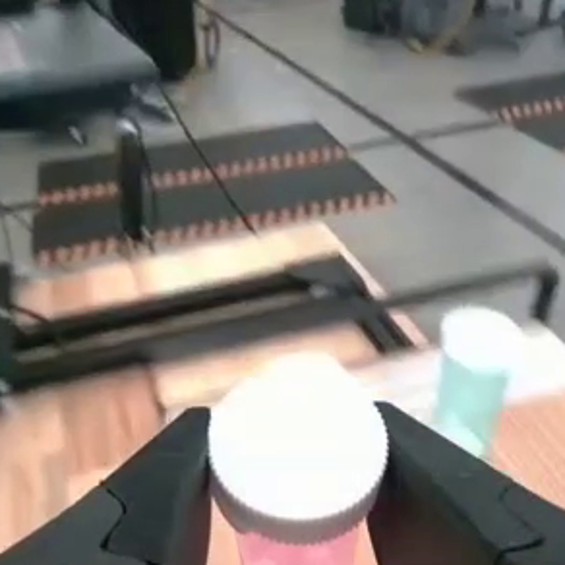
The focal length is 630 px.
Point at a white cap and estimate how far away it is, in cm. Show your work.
Position in the image: (298, 430)
Edges: (209, 448), (386, 448)
Apparent size = 386 − 209 = 177 px
Physical size ≈ 2.5 cm
Distance from the camera = focal length × physical size ÷ apparent size = 630 × 2.5 ÷ 177 = 8.9 cm
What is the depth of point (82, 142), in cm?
342.2
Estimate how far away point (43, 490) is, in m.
0.443
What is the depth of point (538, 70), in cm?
395.3
